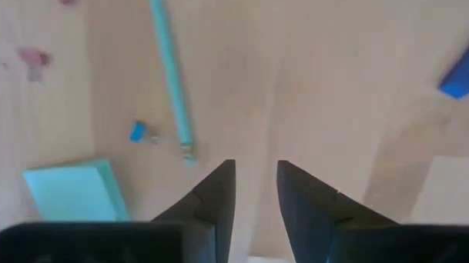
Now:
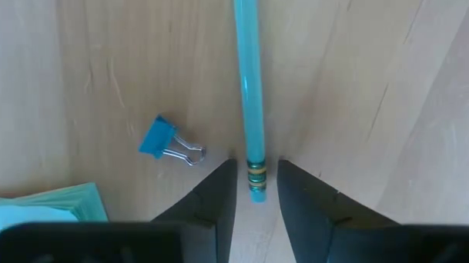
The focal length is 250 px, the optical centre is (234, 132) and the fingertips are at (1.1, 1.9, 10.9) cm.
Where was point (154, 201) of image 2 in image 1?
[140, 164]
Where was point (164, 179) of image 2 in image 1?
[143, 153]
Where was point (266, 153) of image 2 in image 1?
[192, 138]
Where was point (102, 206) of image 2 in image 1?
[112, 170]
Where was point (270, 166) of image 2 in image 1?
[197, 145]
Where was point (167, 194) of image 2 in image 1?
[145, 160]
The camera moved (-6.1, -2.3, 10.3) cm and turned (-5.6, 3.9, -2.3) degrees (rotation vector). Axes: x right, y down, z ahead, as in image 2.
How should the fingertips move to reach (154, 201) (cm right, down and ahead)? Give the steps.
In image 1: (140, 164)
Lens distortion: small
Corrected for the turn = (140, 164) rotated by (5.6, -3.9, 2.3) degrees = (120, 136)
Parallax in y = 136 − 201 = -65 px
Pixels from centre = 136 − 132 = 4 px
Depth = (focal length × move down − pixels from centre × move ahead) ÷ parallax = (250 × (-2.3) − 4 × 10.3) ÷ (-65) = (-575 − 41.2) ÷ (-65) = -616.2 ÷ (-65) = 9.5 cm
Right of the camera = (x − centre x) × depth ÷ focal length = (154 − 234) × 9.5 ÷ 250 = -3.0 cm
Down from the camera = (y − centre y) × depth ÷ focal length = (201 − 132) × 9.5 ÷ 250 = 2.6 cm
Offset = (right, down, depth) − fingertips = (-3.0, 2.6, 9.5) − (1.1, 1.9, 10.9) = (-4.1, 0.7, -1.4) cm
Is that point where the fingertips would close? maybe
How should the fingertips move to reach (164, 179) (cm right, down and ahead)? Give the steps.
In image 1: (143, 153)
Lens distortion: small
Corrected for the turn = (143, 153) rotated by (5.6, -3.9, 2.3) degrees = (123, 125)
Parallax in y = 125 − 179 = -54 px
Pixels from centre = 125 − 132 = -7 px
Depth = (focal length × move down − pixels from centre × move ahead) ÷ parallax = (250 × (-2.3) − (-7) × 10.3) ÷ (-54) = (-575 − (-72.1)) ÷ (-54) = -502.9 ÷ (-54) = 9.3 cm
Right of the camera = (x − centre x) × depth ÷ focal length = (164 − 234) × 9.3 ÷ 250 = -2.6 cm
Down from the camera = (y − centre y) × depth ÷ focal length = (179 − 132) × 9.3 ÷ 250 = 1.7 cm
Offset = (right, down, depth) − fingertips = (-2.6, 1.7, 9.3) − (1.1, 1.9, 10.9) = (-3.7, -0.2, -1.6) cm
Is that point where the fingertips would close? maybe
